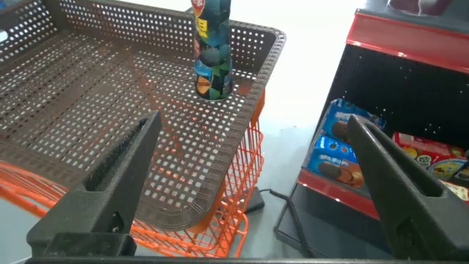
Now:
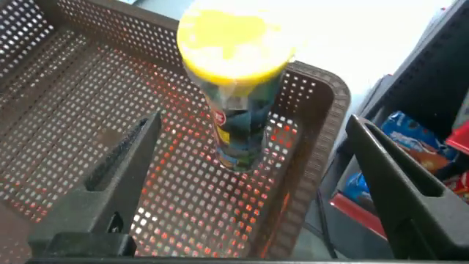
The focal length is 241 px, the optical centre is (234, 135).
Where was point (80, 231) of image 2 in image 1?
on the gripper
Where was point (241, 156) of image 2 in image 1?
[215, 61]
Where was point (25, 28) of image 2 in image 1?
[34, 25]
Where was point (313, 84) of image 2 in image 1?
[262, 36]
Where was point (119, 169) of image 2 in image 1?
on the gripper
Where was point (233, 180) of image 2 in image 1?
[210, 112]
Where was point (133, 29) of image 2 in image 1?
[128, 21]
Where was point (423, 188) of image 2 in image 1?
on the gripper
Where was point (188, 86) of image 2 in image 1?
[170, 62]
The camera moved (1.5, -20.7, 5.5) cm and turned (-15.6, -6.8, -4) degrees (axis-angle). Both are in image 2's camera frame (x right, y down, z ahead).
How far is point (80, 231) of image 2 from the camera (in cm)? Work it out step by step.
Same point in image 1: it moves with the camera, so can't triangulate
Depth ≈ 6.6 cm
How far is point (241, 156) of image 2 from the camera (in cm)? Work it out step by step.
Same point in image 1: (215, 61)
Lens distortion: small
Corrected for the turn = (215, 61) rotated by (15.6, 6.8, 4) degrees = (252, -20)
Disparity in y = -20 - 156 = -176 px
Pixels from centre = -20 - 135 = -155 px
Depth = (focal length × move down - pixels from centre × move ahead) / disparity = (241 × (-20.7) - (-155) × 5.5) / (-176) = (-4988.7 - (-852.5)) / (-176) = -4136.2 / (-176) = 23.5 cm
